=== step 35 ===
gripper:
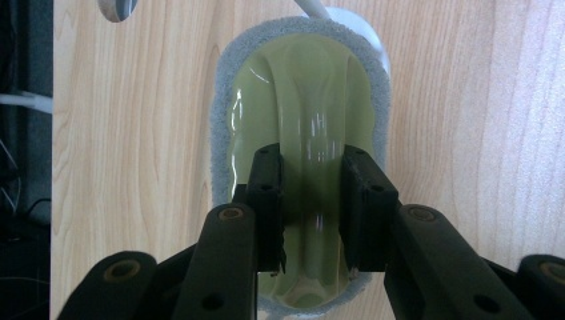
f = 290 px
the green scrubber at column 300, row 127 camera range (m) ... 0.095
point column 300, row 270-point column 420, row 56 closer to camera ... point column 300, row 270
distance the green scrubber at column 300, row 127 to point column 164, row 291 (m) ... 0.060
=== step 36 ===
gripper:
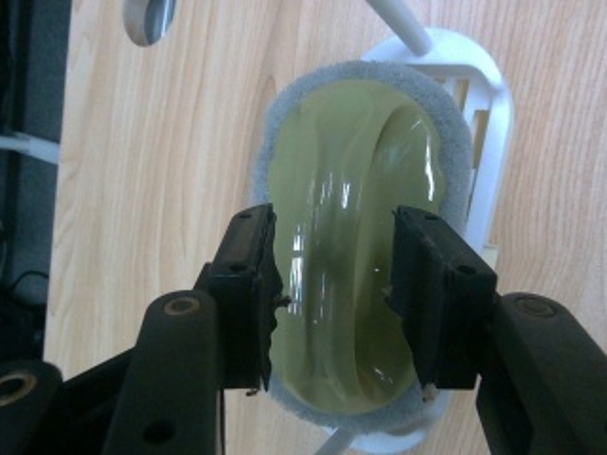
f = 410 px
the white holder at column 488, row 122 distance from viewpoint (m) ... 0.157
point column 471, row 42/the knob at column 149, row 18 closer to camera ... point column 471, row 42
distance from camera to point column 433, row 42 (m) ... 0.159
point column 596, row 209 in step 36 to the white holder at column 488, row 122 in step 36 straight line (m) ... 0.050
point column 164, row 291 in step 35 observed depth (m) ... 0.062
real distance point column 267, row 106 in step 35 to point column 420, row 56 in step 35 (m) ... 0.097
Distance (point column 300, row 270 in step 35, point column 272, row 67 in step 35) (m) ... 0.069
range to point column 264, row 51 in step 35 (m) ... 0.104
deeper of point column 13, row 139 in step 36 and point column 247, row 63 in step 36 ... point column 13, row 139 in step 36
